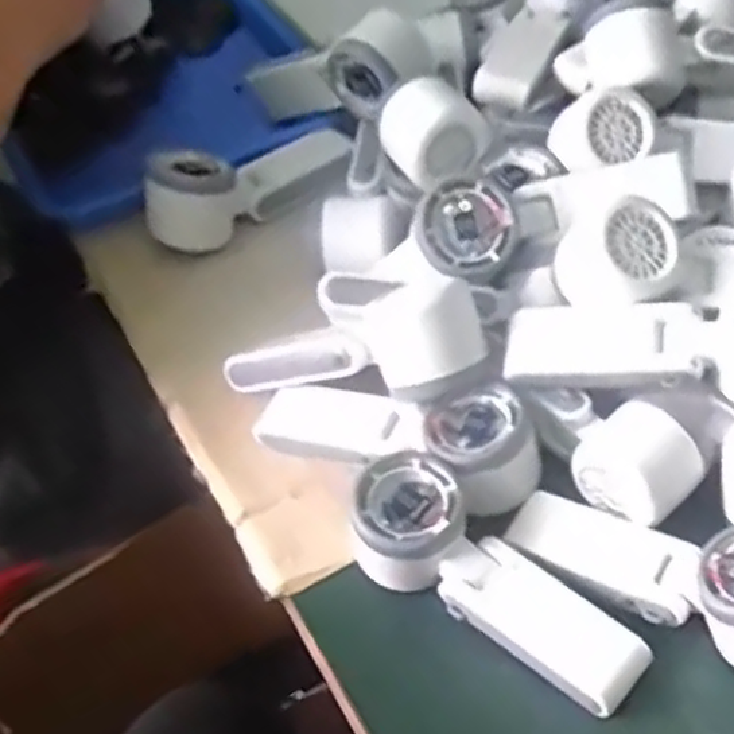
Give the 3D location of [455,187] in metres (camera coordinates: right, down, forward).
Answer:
(0.053, -0.098, 0.535)

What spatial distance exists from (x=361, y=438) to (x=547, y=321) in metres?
0.13

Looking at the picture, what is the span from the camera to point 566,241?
52.0cm

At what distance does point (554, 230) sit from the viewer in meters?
0.54

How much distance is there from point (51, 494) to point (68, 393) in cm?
18.2

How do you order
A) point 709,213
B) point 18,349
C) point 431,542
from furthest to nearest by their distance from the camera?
1. point 18,349
2. point 709,213
3. point 431,542

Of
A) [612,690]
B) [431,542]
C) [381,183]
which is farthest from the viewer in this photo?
[381,183]

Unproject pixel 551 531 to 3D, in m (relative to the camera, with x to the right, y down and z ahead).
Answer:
(0.096, 0.085, 0.458)

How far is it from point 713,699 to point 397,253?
342 mm

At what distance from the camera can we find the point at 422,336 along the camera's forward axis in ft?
1.59

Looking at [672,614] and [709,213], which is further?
[709,213]

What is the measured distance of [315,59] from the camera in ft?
2.46

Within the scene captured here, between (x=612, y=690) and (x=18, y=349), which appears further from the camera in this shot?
(x=18, y=349)

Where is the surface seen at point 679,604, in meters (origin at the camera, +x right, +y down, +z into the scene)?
(0.153, 0.115, 0.419)

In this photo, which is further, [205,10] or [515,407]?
[205,10]

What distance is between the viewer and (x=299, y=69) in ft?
2.53

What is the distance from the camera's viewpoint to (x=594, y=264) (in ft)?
1.62

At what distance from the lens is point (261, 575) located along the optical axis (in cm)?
50.7

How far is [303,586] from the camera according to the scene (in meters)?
0.50

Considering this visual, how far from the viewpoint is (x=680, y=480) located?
45.1 centimetres

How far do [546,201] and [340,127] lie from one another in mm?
259

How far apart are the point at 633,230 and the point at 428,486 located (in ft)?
0.57

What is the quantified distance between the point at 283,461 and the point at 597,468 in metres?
0.19
